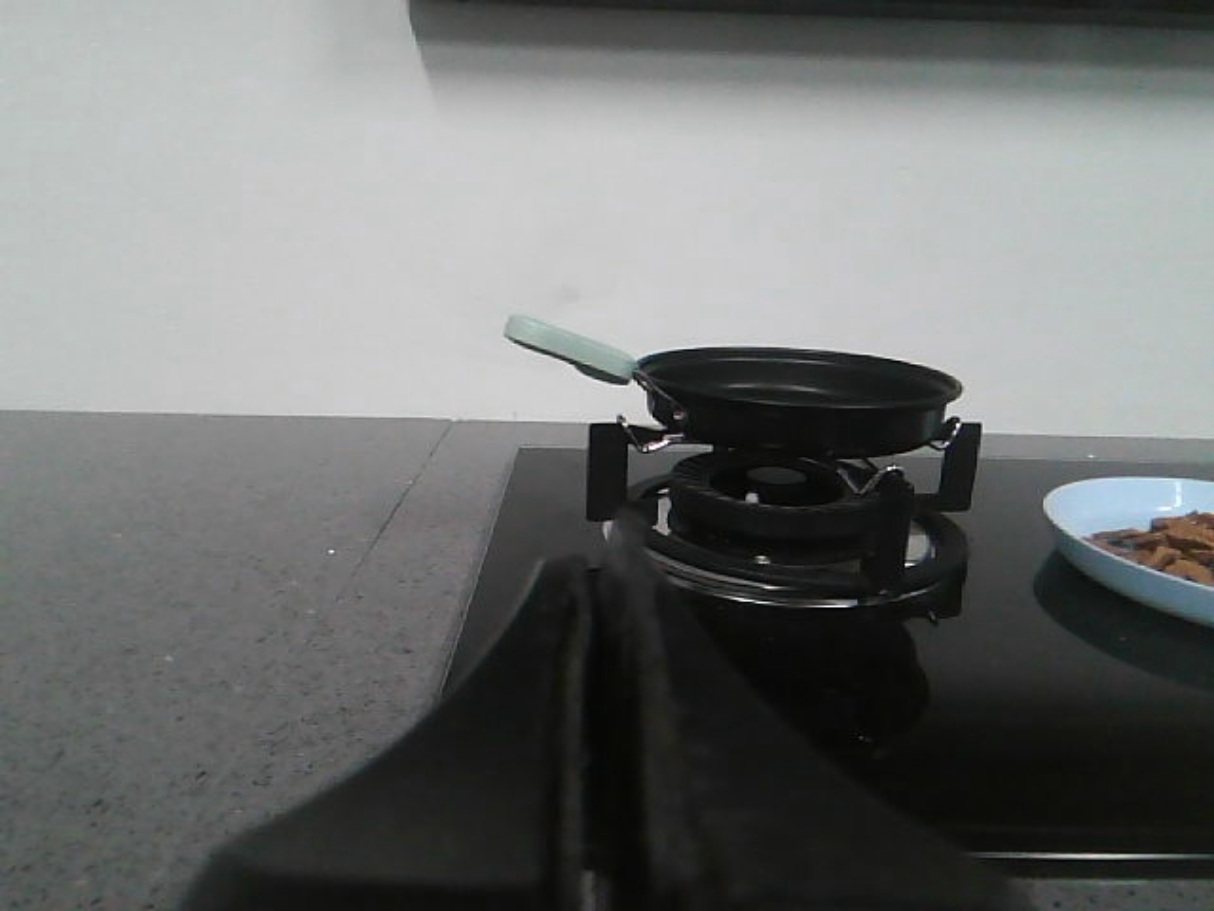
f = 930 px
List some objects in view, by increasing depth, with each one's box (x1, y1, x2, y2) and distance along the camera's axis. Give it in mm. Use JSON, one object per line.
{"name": "brown food piece", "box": [1144, 547, 1184, 569], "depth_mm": 436}
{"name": "brown food piece", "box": [1123, 531, 1170, 548], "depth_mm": 460}
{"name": "light blue plate", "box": [1043, 476, 1214, 626], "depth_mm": 509}
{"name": "black frying pan", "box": [506, 317, 962, 457], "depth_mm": 522}

